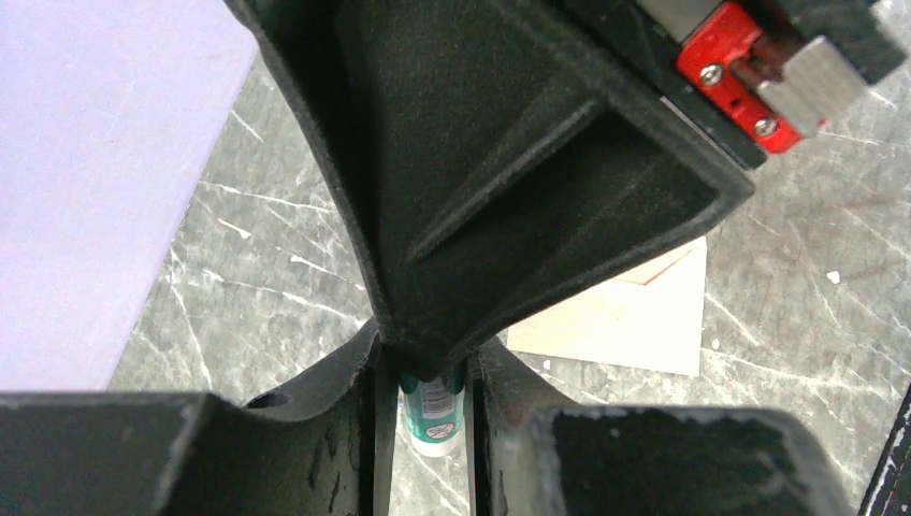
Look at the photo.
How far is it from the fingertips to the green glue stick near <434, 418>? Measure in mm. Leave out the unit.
32
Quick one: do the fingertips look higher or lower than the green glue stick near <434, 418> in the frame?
higher
